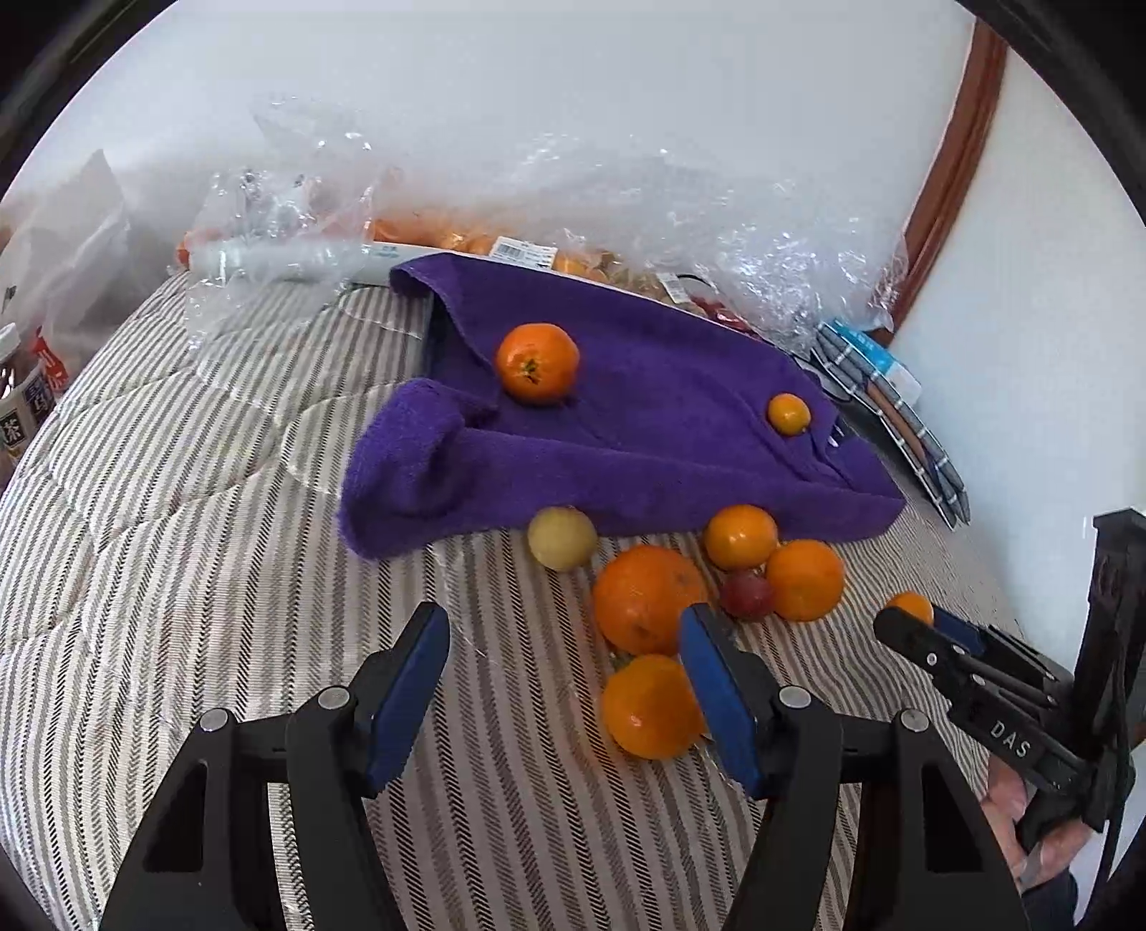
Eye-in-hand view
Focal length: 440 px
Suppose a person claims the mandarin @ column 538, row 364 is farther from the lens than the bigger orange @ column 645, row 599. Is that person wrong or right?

right

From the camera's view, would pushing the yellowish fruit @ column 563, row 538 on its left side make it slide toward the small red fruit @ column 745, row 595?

yes

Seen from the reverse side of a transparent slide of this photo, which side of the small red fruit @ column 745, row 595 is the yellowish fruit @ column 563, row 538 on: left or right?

right

